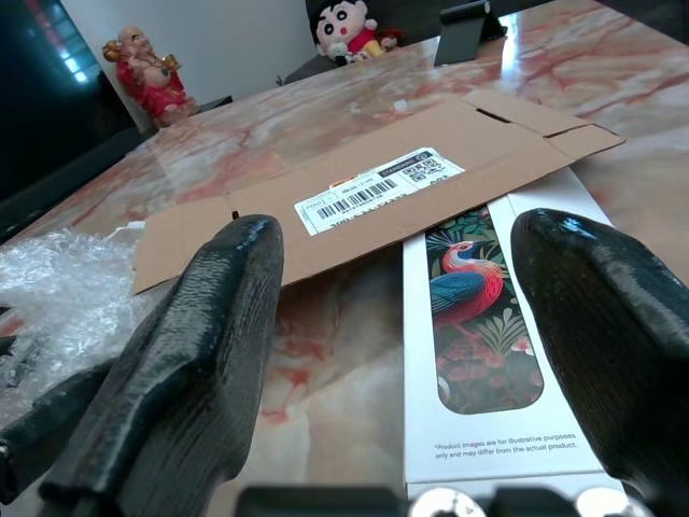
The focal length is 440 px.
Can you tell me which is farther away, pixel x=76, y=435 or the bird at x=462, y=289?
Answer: The bird at x=462, y=289.
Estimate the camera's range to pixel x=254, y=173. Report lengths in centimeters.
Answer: 50.5 centimetres.
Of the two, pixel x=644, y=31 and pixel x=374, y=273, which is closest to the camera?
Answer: Pixel x=374, y=273.
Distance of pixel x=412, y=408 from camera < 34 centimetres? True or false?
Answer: True.
